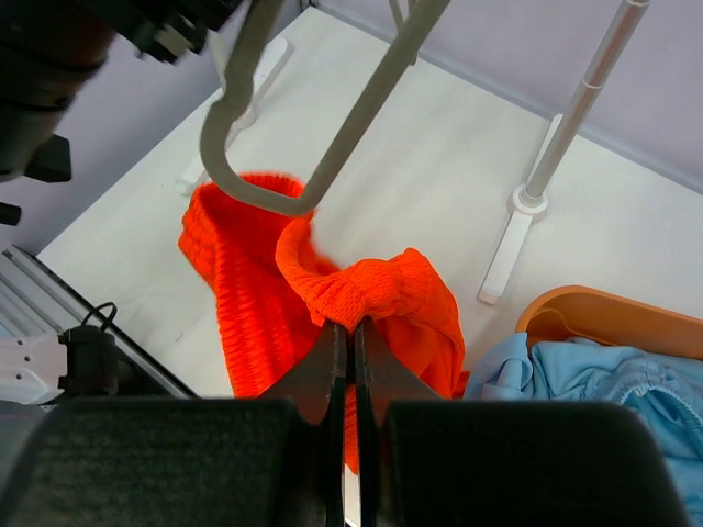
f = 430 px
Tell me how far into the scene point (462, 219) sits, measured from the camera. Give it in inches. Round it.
27 in.
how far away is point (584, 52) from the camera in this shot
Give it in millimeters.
647 mm.
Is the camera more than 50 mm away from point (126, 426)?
No.
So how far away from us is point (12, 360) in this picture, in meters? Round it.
0.41 m.
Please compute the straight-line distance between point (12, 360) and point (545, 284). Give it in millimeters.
654 mm.
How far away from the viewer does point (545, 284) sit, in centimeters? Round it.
63 cm.
